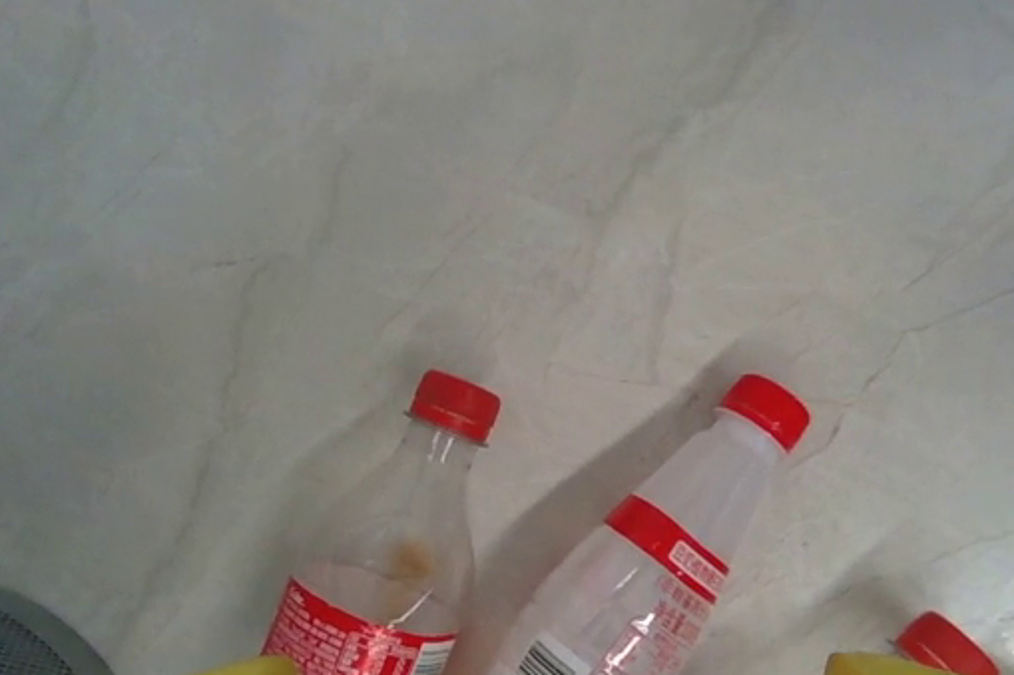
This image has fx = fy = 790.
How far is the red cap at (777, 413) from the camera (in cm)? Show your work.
True size ≈ 2.9 cm
Edges: (733, 385), (804, 431)
Size in the image = √((804 - 733)² + (431 - 385)²) = 85 px
Depth = focal length × true size / size in the image = 790 × 2.9 / 85 = 27.0 cm
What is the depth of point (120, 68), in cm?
33.8
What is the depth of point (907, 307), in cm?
29.6
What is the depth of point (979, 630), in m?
0.29
